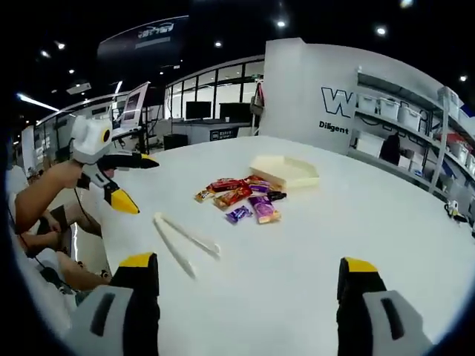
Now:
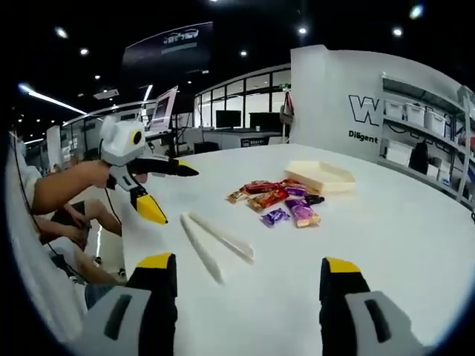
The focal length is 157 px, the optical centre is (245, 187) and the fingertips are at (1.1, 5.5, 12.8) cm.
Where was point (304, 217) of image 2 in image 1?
[265, 214]
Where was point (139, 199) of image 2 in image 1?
[113, 195]
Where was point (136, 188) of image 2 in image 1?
[108, 184]
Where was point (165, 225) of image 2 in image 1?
[137, 216]
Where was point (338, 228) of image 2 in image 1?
[299, 224]
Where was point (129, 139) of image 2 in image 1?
[100, 138]
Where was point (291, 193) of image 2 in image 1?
[254, 190]
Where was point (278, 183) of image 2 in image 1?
[243, 180]
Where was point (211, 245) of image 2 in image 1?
[182, 244]
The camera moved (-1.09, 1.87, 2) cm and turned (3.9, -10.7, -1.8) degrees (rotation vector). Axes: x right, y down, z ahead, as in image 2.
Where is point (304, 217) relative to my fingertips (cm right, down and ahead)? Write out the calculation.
In image 1: (265, 214)
Lens distortion: too large to triangulate
Depth ≈ 22.3 cm
Right of the camera ≈ 8.9 cm
Down from the camera ≈ 4.6 cm
Offset = (right, down, depth) - fingertips = (8.9, 4.6, 22.3) - (1.1, 5.5, 12.8) = (7.8, -0.9, 9.5) cm
Between the fingers? no
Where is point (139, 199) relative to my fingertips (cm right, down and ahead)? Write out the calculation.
In image 1: (113, 195)
Lens distortion: too large to triangulate
Depth ≈ 16.3 cm
Right of the camera ≈ -13.4 cm
Down from the camera ≈ 1.6 cm
Offset = (right, down, depth) - fingertips = (-13.4, 1.6, 16.3) - (1.1, 5.5, 12.8) = (-14.5, -3.9, 3.5) cm
Between the fingers? no
